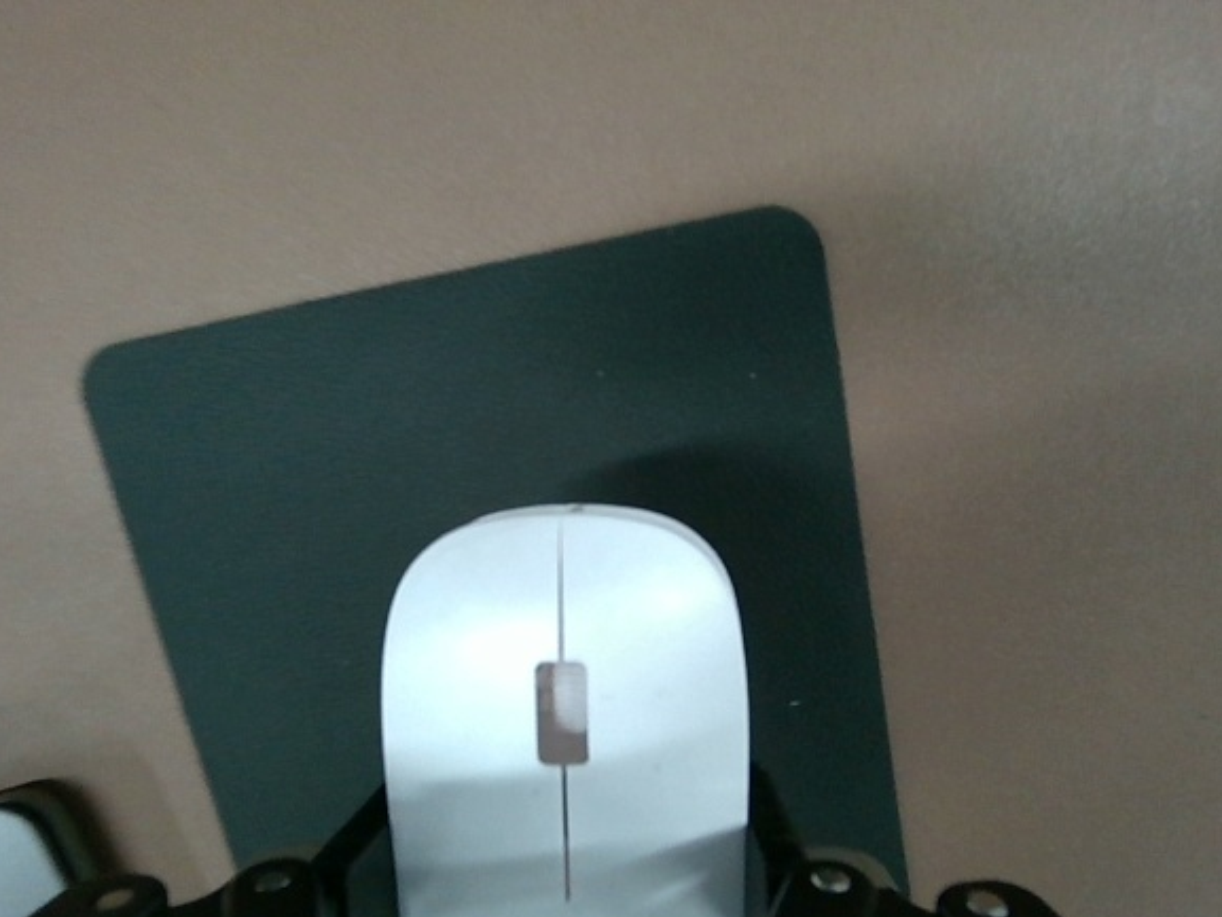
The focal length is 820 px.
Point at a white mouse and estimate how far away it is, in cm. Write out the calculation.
Pixel: (566, 689)
Endpoints: (386, 761), (746, 761)
Size in pixels = 746 − 386 = 360 px
Physical size ≈ 5.5 cm
Distance from the camera = focal length × physical size ÷ size in pixels = 820 × 5.5 ÷ 360 = 12.5 cm
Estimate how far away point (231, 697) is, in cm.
19.5
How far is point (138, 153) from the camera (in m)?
0.171
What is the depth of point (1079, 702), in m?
0.186
